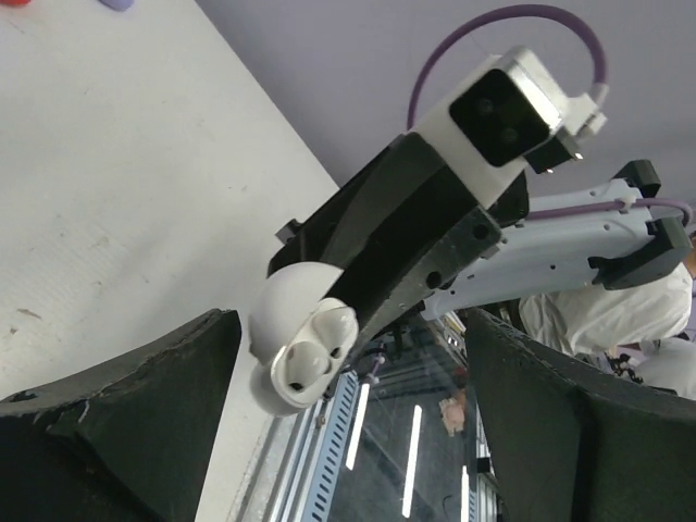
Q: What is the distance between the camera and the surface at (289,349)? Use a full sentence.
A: The z-distance from the camera to the surface at (289,349) is 13.6 centimetres.
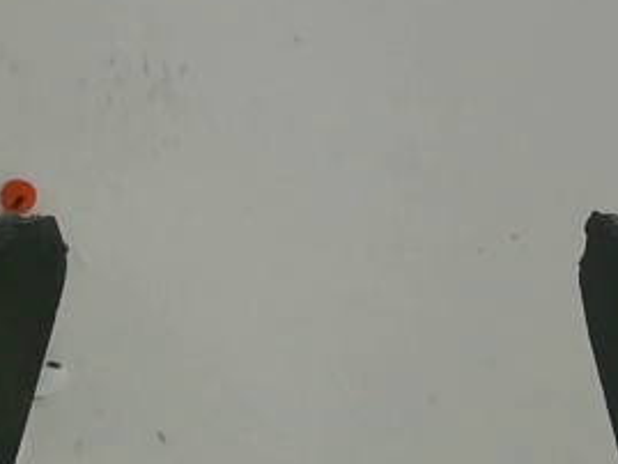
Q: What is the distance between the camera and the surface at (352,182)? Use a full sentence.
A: The z-distance from the camera to the surface at (352,182) is 50.4 centimetres.
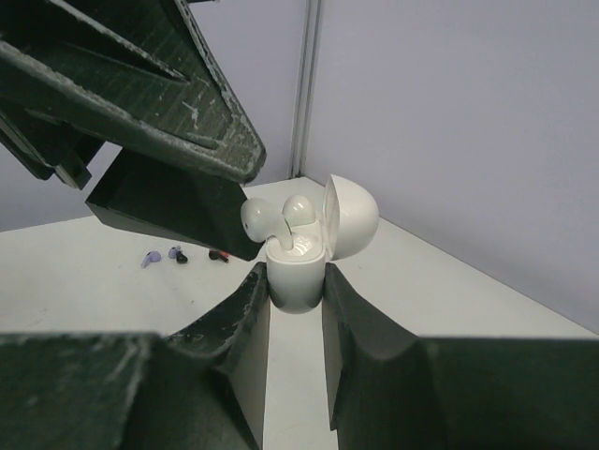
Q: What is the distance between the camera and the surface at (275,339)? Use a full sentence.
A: The z-distance from the camera to the surface at (275,339) is 41.9 centimetres.
